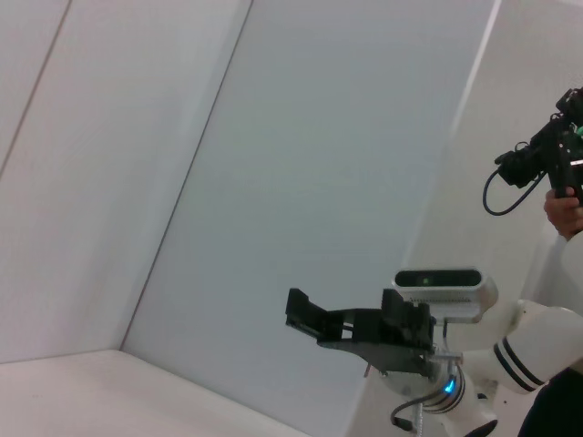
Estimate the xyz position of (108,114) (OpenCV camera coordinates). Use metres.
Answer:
(-0.216, -0.131, 0.683)

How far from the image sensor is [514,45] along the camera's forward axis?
1.773 metres

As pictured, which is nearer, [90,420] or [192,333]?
[90,420]

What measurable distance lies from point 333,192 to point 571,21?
1.349m

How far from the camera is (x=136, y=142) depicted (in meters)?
0.760

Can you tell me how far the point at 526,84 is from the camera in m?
1.758

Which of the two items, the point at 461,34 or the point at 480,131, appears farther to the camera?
the point at 480,131

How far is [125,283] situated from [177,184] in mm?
178

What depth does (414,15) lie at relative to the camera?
2.807 ft

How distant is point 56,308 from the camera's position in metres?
0.723

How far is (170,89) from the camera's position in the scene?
2.605 feet

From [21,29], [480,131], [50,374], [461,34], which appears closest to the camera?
[21,29]

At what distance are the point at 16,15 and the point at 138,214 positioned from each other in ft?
1.203

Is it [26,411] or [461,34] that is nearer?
[26,411]

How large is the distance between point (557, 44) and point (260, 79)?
127.4cm

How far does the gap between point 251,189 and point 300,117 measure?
13.9 centimetres

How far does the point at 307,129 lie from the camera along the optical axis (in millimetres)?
880

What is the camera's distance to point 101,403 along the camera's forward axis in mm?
660

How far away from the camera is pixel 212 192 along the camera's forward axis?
910 millimetres

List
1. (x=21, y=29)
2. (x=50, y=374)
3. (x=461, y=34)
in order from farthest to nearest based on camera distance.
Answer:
(x=461, y=34) > (x=50, y=374) > (x=21, y=29)

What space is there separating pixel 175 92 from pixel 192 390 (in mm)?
446

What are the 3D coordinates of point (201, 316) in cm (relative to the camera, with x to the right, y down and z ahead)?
(-13.5, 15.4, 89.6)

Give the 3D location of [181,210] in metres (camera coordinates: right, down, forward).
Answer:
(-0.172, -0.017, 0.920)
